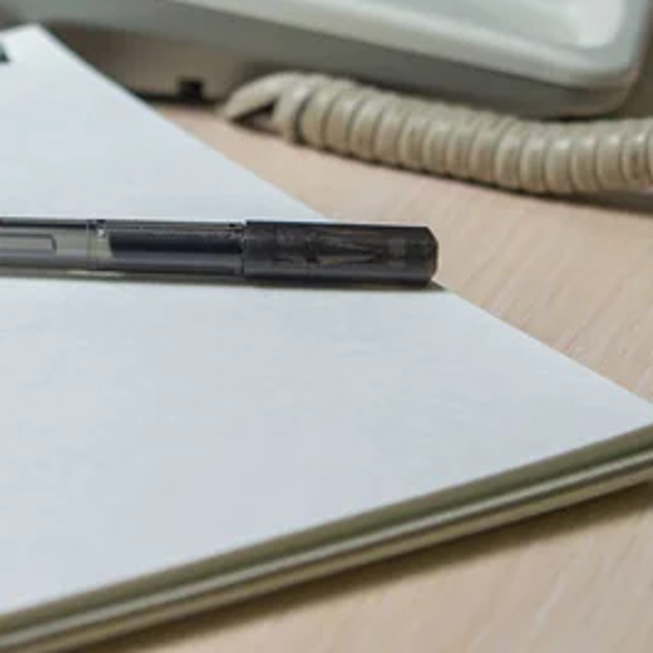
Question: How much length does the pen cap have, in cm?
Answer: ~3 cm.

Question: What's the minimum gripper opening that fits around the pen cap, in cm?
Answer: ~1 cm.

Question: Please report the distance between the lens and the black ballpoint pen. I need it in cm.
Answer: ~50 cm.

Question: From this vantage point, how far off is the pen cap, in cm?
Answer: ~50 cm.

